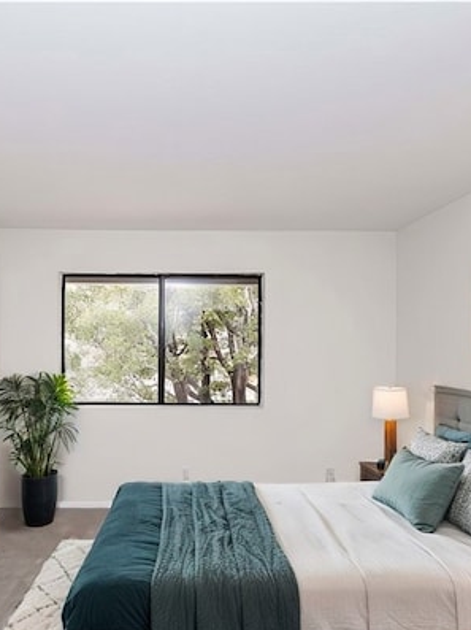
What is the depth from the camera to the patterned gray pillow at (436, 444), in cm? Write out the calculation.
Opposite edges: (409, 439), (463, 458)
Real span parallel to the image plane ≈ 34.4 cm
Span in pixels = √((463 − 409)² + (458 − 439)²) = 57 px
Focal length ≈ 500 px
Depth = focal length × real span / span in pixels = 500 × 34.4 / 57 = 301.8 cm
